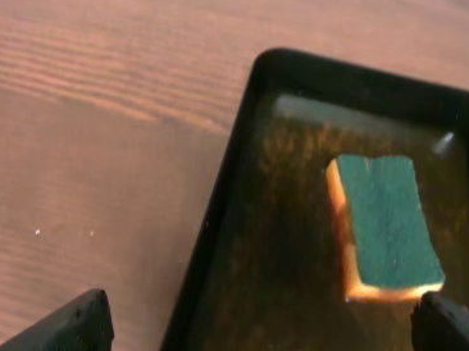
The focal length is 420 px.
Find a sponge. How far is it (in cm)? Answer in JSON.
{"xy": [392, 269], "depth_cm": 23.2}
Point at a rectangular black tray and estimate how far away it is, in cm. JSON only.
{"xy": [269, 337], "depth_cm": 23.2}
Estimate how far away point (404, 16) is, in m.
0.423
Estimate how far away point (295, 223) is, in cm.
27.4
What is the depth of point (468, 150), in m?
0.324
